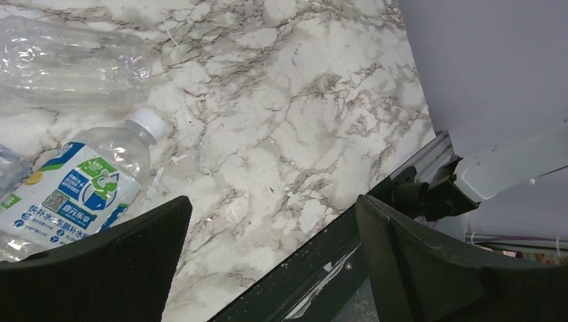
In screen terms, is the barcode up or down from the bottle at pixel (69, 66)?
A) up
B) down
B
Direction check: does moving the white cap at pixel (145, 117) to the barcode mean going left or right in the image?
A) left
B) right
A
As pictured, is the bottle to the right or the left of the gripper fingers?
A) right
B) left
B
